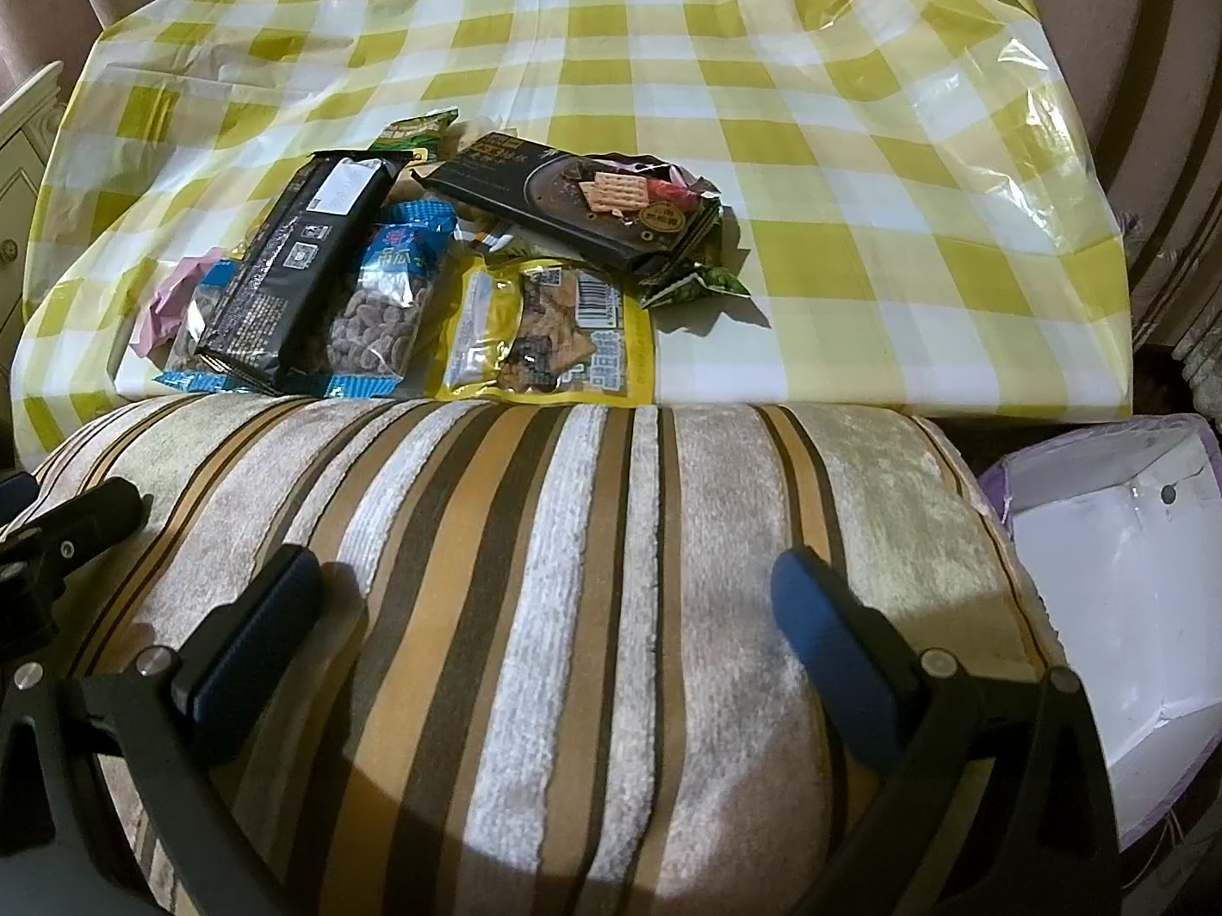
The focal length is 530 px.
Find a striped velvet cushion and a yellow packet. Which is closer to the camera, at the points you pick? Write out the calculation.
Striped velvet cushion: pixel (545, 722), depth ≈ 8.3 cm
Yellow packet: pixel (530, 330), depth ≈ 20.8 cm
Compare the depths: 8.3 < 20.8
Answer: striped velvet cushion
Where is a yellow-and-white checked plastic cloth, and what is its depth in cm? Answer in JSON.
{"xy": [856, 70], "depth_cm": 31.9}
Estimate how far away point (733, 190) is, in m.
0.260
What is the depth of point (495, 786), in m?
0.074
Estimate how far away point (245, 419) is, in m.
0.165
